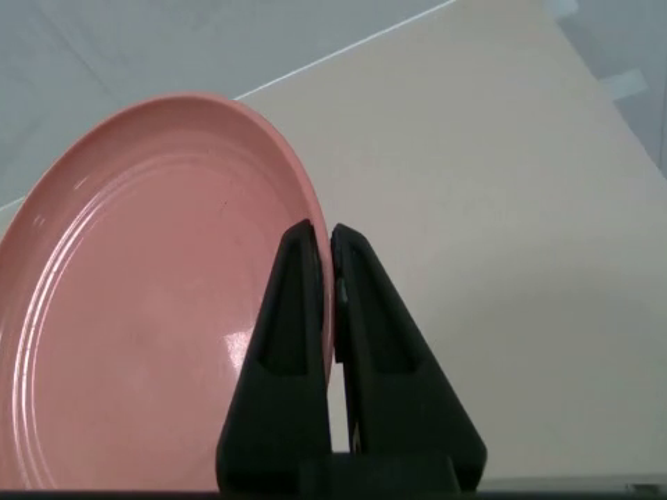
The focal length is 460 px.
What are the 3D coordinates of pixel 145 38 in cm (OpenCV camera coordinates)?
(-28.6, -32.2, 65.4)

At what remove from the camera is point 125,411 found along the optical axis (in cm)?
14.6

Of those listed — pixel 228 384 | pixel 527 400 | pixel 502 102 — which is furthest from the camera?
pixel 502 102

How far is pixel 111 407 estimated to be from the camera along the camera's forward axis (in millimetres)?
148

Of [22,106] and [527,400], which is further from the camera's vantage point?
[22,106]

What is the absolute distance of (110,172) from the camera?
169mm

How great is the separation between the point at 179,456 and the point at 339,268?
0.267 ft

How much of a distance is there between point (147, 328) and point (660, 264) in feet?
0.93

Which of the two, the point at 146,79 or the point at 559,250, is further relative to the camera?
the point at 146,79

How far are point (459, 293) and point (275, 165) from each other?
220 mm

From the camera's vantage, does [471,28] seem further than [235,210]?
Yes

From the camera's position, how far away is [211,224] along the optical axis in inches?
5.92

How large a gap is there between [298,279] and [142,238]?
89 mm

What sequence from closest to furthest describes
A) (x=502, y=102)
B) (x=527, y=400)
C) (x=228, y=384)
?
(x=228, y=384)
(x=527, y=400)
(x=502, y=102)

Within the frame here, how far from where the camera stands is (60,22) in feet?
2.09

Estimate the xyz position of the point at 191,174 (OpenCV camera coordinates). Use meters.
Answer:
(-0.051, -0.027, 0.157)

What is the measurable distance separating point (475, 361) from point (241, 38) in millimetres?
577

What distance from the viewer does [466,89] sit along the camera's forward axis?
1.487 ft

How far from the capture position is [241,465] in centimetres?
6.4

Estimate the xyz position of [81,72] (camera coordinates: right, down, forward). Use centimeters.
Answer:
(-41.7, -29.3, 70.1)

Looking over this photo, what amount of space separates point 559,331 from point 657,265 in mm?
67

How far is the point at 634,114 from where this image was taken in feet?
2.18

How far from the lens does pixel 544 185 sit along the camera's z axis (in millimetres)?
344
